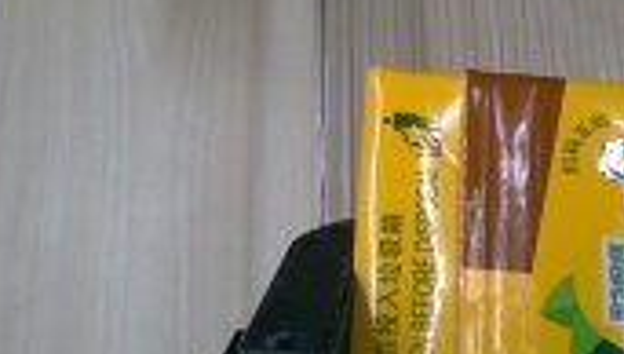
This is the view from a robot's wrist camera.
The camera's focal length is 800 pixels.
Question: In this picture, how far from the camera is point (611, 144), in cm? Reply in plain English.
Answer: Point (611, 144) lies at roughly 7.5 centimeters from the camera.

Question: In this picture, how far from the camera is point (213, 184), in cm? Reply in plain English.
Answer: Point (213, 184) lies at roughly 30.5 centimeters from the camera.

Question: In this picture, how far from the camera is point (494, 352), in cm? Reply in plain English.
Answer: Point (494, 352) lies at roughly 7.0 centimeters from the camera.

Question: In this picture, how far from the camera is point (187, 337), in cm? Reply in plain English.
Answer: Point (187, 337) lies at roughly 28.6 centimeters from the camera.

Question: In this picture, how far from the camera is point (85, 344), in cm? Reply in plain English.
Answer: Point (85, 344) lies at roughly 28.9 centimeters from the camera.

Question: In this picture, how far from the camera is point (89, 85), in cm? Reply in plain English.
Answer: Point (89, 85) lies at roughly 32.5 centimeters from the camera.

